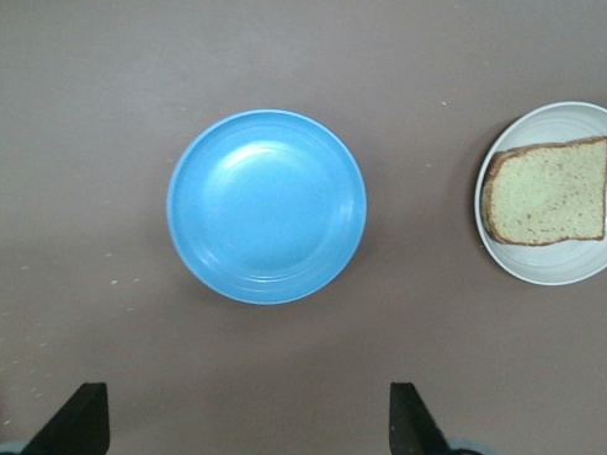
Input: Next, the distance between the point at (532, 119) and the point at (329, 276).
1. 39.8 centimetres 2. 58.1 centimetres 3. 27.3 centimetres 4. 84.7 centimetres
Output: 3. 27.3 centimetres
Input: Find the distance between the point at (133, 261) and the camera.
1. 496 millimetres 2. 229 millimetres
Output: 1. 496 millimetres
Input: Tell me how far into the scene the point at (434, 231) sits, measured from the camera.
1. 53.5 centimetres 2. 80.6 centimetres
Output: 1. 53.5 centimetres
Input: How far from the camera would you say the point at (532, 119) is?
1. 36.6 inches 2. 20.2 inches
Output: 2. 20.2 inches
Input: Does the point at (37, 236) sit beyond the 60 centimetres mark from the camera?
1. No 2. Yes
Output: 1. No
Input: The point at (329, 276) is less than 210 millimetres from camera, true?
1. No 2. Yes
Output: 1. No
